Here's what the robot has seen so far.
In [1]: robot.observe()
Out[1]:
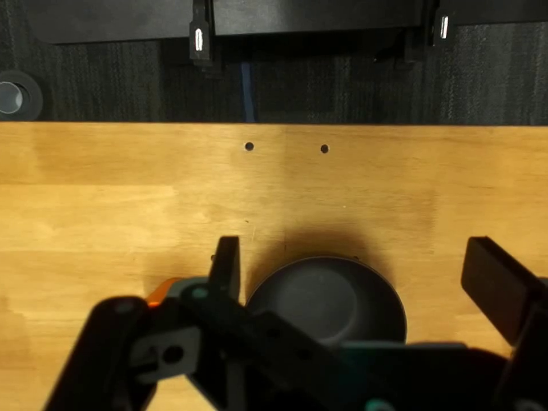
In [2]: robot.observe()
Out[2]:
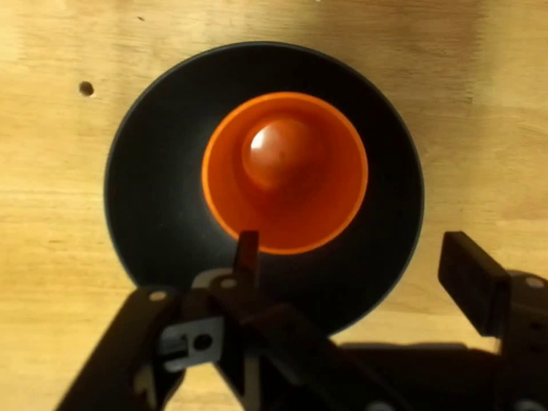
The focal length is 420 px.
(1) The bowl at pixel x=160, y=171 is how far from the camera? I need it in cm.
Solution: 25.8 cm
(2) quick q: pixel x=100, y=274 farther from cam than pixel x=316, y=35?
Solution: Yes
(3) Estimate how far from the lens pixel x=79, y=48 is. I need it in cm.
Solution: 26.8 cm
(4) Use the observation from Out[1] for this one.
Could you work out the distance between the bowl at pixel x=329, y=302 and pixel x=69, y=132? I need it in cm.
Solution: 34.3 cm
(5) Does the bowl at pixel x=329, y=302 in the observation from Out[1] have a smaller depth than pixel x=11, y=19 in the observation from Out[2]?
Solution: No
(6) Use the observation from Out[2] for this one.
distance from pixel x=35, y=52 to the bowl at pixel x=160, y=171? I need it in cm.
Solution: 11.4 cm
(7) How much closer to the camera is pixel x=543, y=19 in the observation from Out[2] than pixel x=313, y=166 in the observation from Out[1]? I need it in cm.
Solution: 19.6 cm
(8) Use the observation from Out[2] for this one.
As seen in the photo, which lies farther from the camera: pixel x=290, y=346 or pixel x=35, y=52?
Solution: Pixel x=35, y=52
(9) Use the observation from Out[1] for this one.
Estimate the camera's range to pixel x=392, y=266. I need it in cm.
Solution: 47.9 cm
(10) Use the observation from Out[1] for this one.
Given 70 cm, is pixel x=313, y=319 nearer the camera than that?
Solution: Yes
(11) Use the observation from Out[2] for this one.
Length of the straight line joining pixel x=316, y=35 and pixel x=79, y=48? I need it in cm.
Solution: 15.1 cm
